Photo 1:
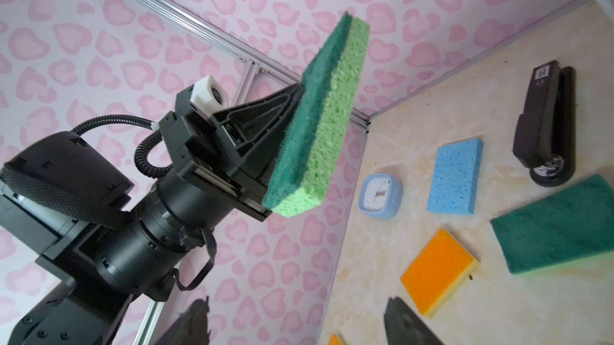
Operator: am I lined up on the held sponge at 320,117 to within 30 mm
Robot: No.
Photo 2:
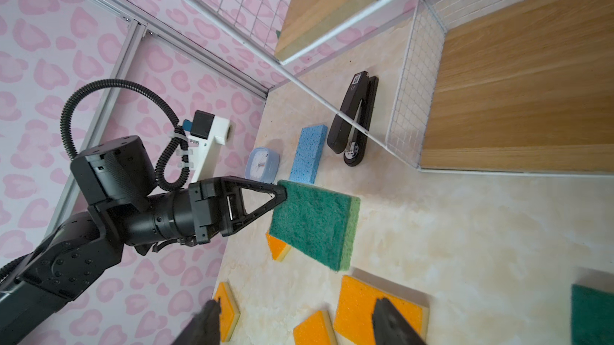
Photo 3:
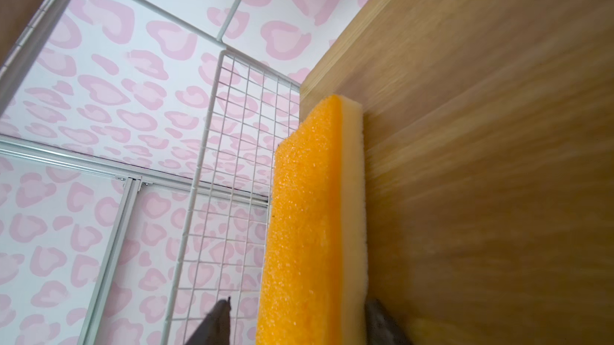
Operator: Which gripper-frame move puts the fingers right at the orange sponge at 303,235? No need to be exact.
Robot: 5 mm right, 6 mm up, 34 mm forward.
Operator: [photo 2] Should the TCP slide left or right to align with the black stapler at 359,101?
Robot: Right.
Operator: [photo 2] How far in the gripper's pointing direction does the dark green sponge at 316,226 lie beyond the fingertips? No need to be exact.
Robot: 150 mm.
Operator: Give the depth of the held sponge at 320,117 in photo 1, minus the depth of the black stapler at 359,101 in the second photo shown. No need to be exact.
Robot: -299 mm.
